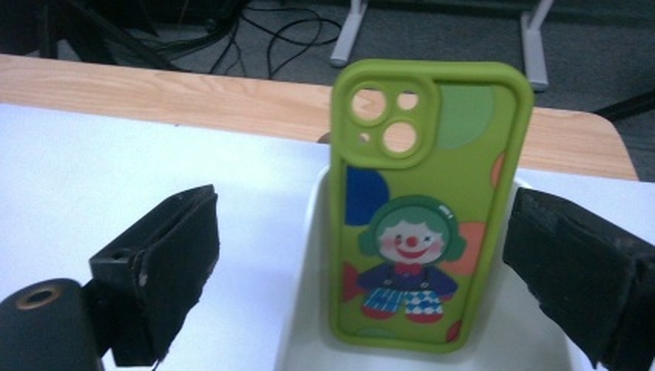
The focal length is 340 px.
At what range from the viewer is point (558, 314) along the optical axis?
0.076m

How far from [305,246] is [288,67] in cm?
138.2

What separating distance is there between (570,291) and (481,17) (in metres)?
1.801

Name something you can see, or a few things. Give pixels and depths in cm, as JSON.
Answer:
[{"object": "white tray", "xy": [309, 255], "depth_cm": 14.2}, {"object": "phone case", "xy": [428, 201], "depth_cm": 14.7}]

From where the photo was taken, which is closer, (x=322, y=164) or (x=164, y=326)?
(x=164, y=326)

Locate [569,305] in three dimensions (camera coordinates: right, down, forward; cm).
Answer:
(5.3, 2.6, 7.3)

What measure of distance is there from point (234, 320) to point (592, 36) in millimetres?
1875

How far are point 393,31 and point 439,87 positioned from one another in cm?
156.0

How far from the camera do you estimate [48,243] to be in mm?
245

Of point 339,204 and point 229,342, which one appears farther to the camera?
point 229,342

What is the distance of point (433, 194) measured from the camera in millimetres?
145

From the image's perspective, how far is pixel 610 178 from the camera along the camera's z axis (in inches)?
11.19

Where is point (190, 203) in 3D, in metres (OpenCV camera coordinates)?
(-0.032, 0.004, 0.080)

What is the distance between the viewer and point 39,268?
9.21 inches

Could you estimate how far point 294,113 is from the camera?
1.122 ft

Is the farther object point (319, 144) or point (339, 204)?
point (319, 144)

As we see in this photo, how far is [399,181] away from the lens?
0.472 feet

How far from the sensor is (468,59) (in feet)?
4.552
